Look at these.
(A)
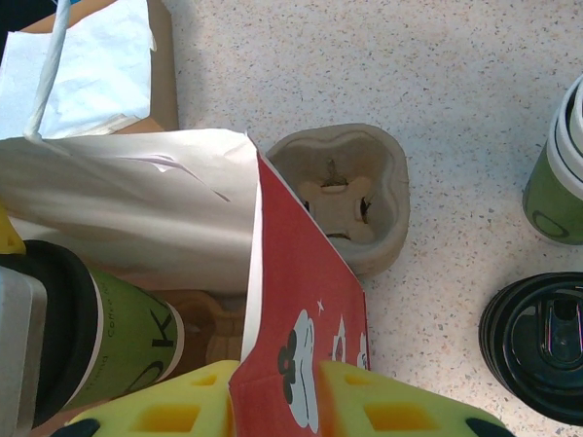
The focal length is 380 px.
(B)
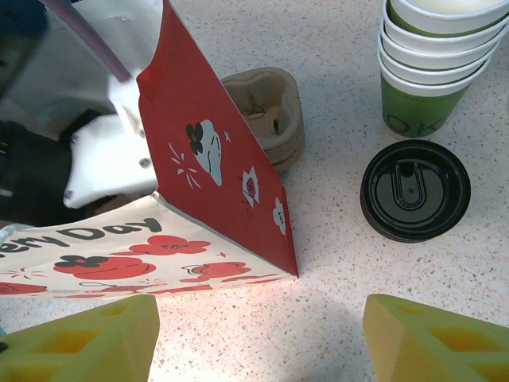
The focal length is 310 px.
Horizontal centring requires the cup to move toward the left.
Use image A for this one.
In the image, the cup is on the right.
